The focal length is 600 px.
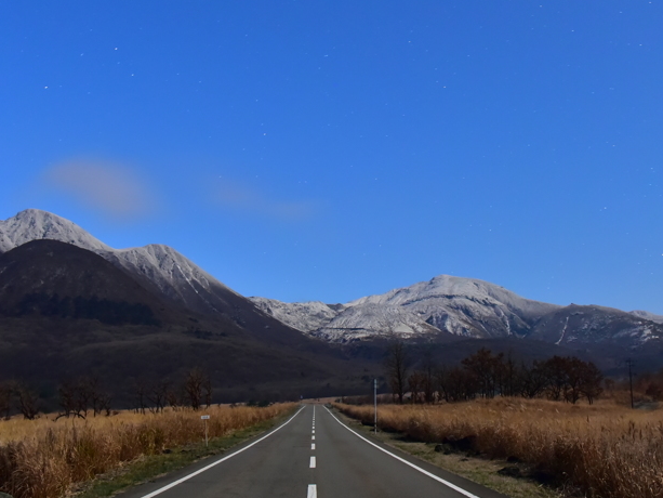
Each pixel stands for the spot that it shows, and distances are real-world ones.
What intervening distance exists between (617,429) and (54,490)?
1495cm

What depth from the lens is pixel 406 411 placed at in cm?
4899

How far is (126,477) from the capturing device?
57.7 ft

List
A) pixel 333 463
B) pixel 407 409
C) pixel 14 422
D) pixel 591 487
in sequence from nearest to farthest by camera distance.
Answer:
pixel 591 487 < pixel 333 463 < pixel 14 422 < pixel 407 409

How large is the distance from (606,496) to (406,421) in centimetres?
3041

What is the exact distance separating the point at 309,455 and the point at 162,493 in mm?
10629

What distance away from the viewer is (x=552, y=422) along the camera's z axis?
21039 millimetres

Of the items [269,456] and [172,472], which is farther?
[269,456]

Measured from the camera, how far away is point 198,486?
14.6 meters

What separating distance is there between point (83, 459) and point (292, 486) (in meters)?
7.12

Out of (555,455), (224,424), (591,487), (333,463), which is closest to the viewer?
(591,487)

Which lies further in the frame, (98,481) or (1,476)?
(98,481)

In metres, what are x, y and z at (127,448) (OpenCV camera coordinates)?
(-7.68, 7.56, 22.99)

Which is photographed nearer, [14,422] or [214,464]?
[214,464]

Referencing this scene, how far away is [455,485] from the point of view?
47.7 ft

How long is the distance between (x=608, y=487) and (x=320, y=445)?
18241 mm

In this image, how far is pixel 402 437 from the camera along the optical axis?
37.3m

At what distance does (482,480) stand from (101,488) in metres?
9.85

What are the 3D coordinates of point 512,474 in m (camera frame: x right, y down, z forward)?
(5.29, 6.62, 17.59)

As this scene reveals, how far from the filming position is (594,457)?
13.4 meters

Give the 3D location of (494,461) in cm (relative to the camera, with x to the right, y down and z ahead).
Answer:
(580, 757, 2133)

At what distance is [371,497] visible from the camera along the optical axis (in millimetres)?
12554

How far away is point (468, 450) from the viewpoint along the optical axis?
2505cm
